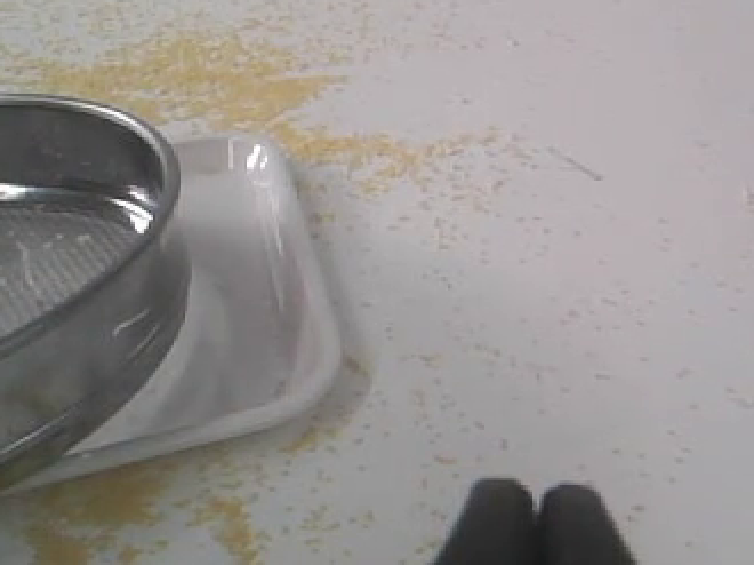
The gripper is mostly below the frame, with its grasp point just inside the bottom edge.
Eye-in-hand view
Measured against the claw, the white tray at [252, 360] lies left.
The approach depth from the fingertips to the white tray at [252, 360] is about 25.6 centimeters.
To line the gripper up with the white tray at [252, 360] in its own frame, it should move 9.5 centimeters left and 9.7 centimeters down.
